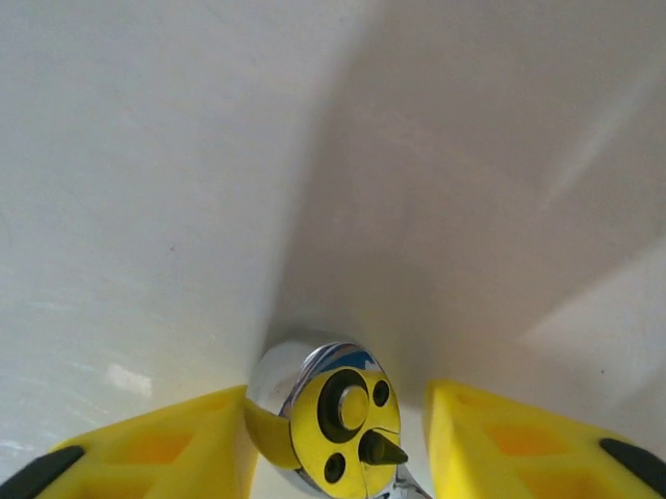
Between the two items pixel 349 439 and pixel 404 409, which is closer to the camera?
pixel 349 439

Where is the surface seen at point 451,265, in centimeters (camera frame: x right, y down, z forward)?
(2.6, 0.4, 9.0)

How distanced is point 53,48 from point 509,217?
0.09m

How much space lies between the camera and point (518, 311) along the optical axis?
96 mm

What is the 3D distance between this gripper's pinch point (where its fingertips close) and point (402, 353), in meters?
0.02

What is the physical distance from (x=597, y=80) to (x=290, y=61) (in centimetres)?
6.4

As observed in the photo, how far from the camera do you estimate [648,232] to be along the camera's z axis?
0.314 feet

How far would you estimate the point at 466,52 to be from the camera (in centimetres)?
8.0

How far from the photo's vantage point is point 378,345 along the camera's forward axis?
0.09m

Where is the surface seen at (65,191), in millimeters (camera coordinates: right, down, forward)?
(-50, -11, 76)

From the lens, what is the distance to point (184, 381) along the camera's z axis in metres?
0.09

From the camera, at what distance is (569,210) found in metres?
0.09

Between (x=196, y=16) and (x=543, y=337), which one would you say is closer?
(x=196, y=16)

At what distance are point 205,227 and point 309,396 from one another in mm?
38

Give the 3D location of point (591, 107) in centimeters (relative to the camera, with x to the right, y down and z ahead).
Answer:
(5.5, -3.0, 8.6)

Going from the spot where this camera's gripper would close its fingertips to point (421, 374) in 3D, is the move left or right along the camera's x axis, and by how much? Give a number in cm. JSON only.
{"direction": "right", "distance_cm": 1.9}

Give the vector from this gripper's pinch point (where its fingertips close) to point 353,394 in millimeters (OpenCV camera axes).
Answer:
(2, -8, -17)

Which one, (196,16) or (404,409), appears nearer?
(196,16)

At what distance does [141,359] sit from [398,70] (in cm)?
7.9

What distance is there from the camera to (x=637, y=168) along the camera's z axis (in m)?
0.09

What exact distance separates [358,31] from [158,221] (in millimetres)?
53

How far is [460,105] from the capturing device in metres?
0.08

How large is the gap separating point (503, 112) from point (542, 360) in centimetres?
6.0

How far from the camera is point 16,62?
70mm
